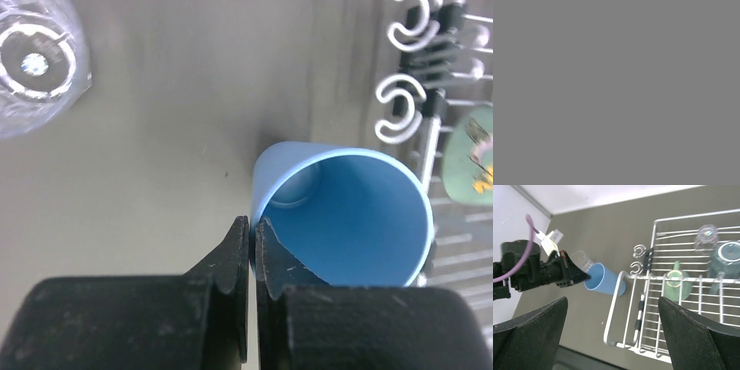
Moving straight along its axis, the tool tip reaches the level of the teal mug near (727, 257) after 157 mm.
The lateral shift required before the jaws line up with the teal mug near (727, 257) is 239 mm to the right.
